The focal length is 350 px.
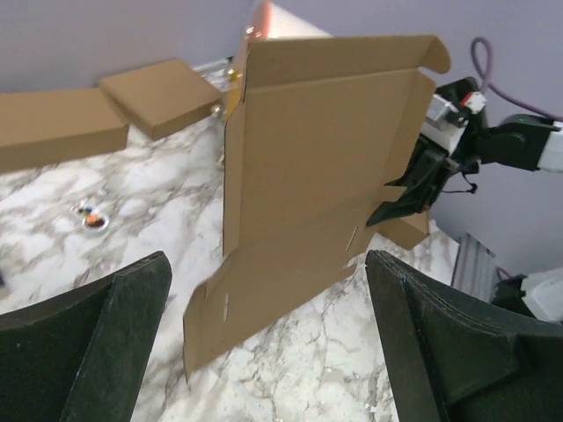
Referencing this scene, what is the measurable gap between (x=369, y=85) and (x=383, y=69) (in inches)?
0.69

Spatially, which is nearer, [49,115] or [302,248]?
[302,248]

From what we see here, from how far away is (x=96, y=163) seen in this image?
0.51 m

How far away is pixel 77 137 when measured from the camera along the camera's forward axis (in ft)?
1.55

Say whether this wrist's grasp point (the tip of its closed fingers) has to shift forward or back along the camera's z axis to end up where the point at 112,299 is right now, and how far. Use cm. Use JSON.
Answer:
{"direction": "back", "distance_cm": 5.2}

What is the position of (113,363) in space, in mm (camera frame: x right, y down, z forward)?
(-49, 43, 99)

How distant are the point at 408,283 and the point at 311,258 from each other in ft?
1.00

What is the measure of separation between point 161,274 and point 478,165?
48.8 centimetres

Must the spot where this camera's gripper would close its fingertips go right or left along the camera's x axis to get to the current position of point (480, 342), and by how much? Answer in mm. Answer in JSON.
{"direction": "right", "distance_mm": 45}

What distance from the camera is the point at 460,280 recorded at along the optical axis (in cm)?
72.9

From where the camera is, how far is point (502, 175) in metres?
0.74

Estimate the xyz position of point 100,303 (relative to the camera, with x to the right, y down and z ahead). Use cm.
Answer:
(-4.9, 2.4, 9.2)

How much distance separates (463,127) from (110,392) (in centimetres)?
42.6

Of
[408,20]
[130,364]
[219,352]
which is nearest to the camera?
[130,364]

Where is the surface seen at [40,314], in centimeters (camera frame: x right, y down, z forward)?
(-5.7, 2.3, 7.9)

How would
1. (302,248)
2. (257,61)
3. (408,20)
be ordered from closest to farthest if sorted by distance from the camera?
(257,61)
(302,248)
(408,20)

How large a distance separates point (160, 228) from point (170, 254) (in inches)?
1.75

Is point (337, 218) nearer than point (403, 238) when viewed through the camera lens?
Yes

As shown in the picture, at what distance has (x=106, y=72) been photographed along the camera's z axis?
59.6 cm

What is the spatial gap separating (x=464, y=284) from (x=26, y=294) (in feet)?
2.47

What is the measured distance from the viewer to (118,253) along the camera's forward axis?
1.457ft

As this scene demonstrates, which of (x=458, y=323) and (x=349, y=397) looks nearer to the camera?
(x=458, y=323)

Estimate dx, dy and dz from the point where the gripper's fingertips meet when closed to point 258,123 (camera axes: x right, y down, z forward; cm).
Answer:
(-1.0, -7.8, 7.4)

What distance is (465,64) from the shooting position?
2.155ft

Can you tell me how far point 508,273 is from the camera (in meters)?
0.84

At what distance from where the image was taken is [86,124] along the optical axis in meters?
0.48

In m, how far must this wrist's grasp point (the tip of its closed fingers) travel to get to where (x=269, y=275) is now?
0.21
